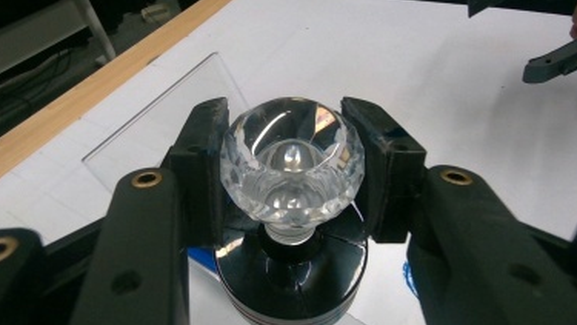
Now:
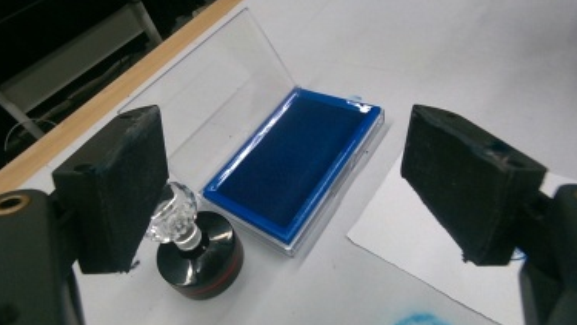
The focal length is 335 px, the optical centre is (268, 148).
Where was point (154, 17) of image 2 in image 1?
[99, 11]
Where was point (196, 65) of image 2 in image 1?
[166, 108]
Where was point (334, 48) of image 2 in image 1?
[296, 87]
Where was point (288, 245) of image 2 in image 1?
hidden
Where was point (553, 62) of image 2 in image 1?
[482, 123]
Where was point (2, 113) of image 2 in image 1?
out of view
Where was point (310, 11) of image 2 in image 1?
[272, 44]
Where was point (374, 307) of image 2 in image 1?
out of view
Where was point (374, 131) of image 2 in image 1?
hidden
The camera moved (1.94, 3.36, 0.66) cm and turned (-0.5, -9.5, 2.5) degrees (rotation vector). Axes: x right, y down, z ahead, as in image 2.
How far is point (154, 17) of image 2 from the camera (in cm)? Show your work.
In image 1: (99, 11)
Lens distortion: small
Corrected for the turn = (99, 11) rotated by (0.5, 9.5, -2.5) degrees = (158, 23)
Disparity in y = 23 − 17 = 6 px, too small to triangulate
Depth by eye ≈ 199.8 cm
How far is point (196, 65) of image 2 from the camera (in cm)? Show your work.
In image 1: (166, 108)
Lens distortion: small
Corrected for the turn = (166, 108) rotated by (0.5, 9.5, -2.5) degrees = (223, 110)
Disparity in y = 110 − 65 = 45 px
Pixels from centre = 110 − 148 = -38 px
Depth = (focal length × move down − pixels from centre × move ahead) / disparity = (335 × 3.36 − (-38) × 0.66) / 45 = (1125.6 − (-25.08)) / 45 = 1150.68 / 45 = 25.6 cm
